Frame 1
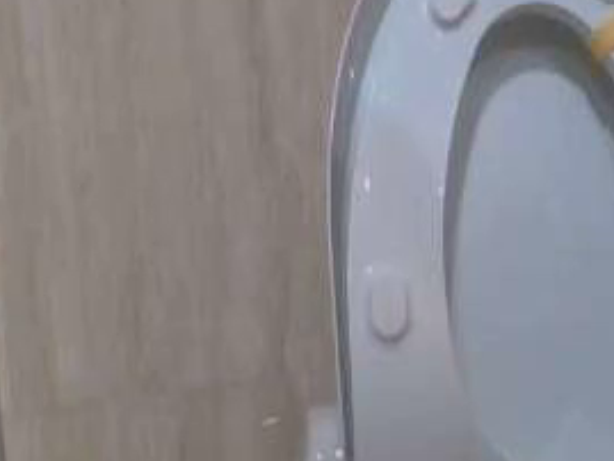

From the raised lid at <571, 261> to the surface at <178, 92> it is 476 mm.
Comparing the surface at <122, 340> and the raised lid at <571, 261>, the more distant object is the surface at <122, 340>.
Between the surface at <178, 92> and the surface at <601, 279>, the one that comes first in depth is the surface at <601, 279>.
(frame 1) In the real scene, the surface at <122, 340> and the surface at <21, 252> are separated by 147 mm, point to point.
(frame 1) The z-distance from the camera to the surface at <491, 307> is 644 mm.
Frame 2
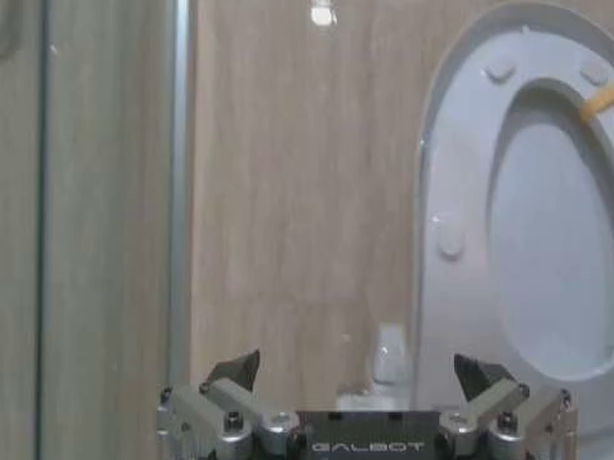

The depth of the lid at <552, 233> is 534 mm.
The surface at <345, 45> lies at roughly 834 mm from the camera.
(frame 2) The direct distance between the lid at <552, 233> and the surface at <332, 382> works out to 475 mm.
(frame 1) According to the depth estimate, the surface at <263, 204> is 907 mm from the camera.
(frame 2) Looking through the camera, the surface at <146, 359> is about 817 mm away.
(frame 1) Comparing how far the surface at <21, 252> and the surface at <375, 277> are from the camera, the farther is the surface at <21, 252>.
